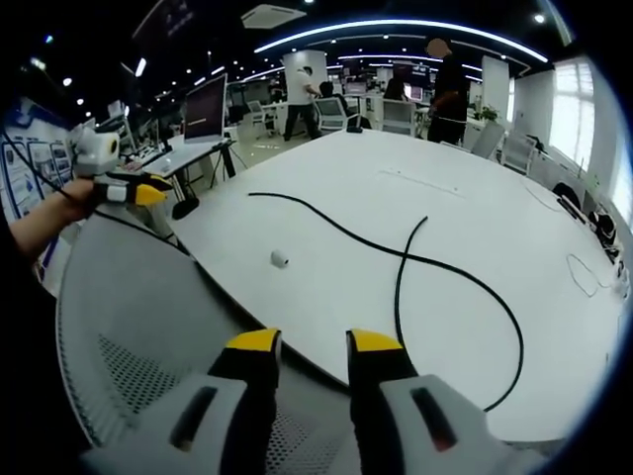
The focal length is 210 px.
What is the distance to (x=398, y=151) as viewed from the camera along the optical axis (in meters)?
0.787

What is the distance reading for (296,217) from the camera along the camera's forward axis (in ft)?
1.541

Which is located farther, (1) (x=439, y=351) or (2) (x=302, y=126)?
(2) (x=302, y=126)

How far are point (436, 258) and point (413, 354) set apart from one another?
0.189m

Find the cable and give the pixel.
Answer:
(405,254)

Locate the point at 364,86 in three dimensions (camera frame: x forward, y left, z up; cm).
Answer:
(290.3, -84.7, 270.4)

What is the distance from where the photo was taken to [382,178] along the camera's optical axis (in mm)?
589

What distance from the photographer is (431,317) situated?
0.841 ft

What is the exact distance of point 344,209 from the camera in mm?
480

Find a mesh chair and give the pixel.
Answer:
[137,327]

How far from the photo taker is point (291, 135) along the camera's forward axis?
3.841m

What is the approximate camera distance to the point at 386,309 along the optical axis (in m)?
0.279

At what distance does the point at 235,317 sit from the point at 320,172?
0.510 metres

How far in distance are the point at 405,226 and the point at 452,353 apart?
27.7 cm

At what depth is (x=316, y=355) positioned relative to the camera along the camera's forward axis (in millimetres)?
237

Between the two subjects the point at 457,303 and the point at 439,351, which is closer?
the point at 439,351

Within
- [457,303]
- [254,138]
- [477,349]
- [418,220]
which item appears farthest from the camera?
[254,138]

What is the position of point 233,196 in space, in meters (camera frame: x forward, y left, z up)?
(0.585, 0.249, 0.129)

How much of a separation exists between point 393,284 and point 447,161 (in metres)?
0.698
